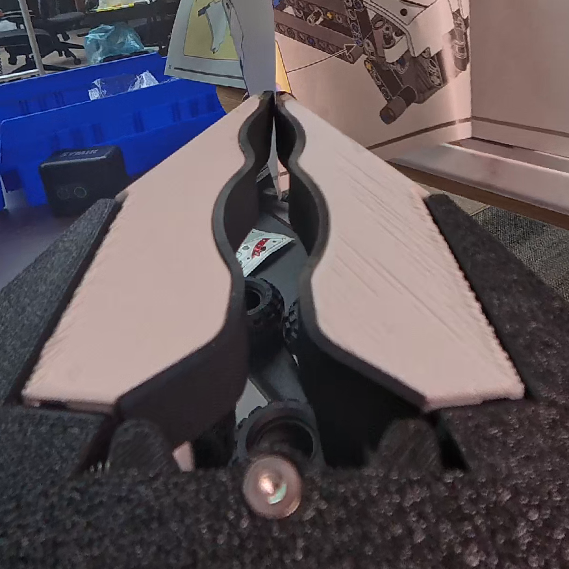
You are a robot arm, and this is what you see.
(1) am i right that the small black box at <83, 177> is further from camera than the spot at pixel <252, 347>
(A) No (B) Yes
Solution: (B)
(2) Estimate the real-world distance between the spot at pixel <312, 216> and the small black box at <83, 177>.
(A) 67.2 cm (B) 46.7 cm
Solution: (B)
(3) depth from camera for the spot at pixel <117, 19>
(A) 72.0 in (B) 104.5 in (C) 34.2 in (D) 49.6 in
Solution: (B)
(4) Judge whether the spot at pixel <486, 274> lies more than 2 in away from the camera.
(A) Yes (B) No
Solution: (A)
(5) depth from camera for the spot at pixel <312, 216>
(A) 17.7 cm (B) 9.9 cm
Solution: (B)
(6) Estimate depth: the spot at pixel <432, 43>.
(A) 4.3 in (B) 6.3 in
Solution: (B)
